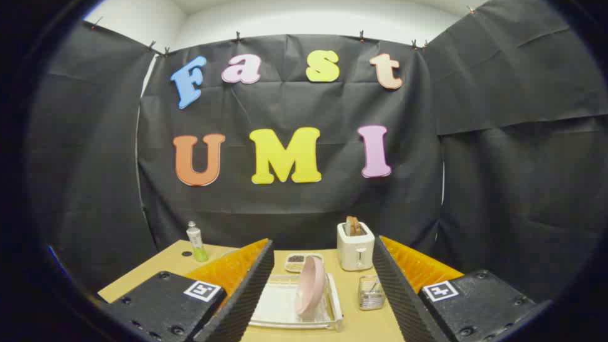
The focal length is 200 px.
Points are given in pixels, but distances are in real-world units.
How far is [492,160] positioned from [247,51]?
1445 mm

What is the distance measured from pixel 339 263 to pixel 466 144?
87.9 centimetres

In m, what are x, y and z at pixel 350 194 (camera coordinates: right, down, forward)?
(0.229, 0.136, 0.969)

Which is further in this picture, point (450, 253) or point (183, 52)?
point (183, 52)

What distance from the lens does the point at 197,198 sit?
0.94 metres

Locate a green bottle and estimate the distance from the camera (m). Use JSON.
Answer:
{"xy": [196, 242], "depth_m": 0.682}

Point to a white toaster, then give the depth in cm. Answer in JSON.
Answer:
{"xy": [355, 245], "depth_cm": 64.6}

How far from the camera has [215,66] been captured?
94.6 cm

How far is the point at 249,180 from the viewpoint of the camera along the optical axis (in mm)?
962

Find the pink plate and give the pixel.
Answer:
(310,293)

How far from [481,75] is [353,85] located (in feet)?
2.30

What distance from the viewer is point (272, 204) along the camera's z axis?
3.160ft

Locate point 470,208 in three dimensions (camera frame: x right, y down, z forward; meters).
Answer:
(0.811, 0.227, 0.721)

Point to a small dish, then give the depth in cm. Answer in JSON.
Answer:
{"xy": [297, 260], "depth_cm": 75.1}

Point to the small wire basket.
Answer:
[369,293]

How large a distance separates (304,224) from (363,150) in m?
0.51

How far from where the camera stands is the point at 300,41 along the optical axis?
0.96 meters

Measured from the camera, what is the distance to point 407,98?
0.95 metres

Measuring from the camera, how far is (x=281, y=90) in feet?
3.16

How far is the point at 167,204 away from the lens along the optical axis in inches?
36.66

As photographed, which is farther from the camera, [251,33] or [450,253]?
[251,33]
